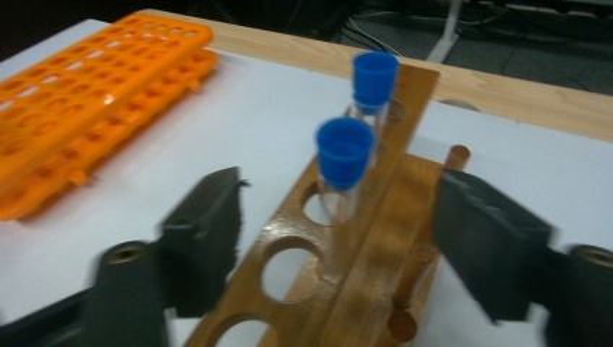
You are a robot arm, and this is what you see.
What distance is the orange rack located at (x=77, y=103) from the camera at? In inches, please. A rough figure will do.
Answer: 10 inches
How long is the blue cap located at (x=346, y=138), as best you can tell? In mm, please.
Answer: 21 millimetres
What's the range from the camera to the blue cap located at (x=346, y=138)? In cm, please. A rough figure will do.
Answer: 9 centimetres
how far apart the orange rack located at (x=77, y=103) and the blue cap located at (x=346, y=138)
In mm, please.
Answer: 258 millimetres
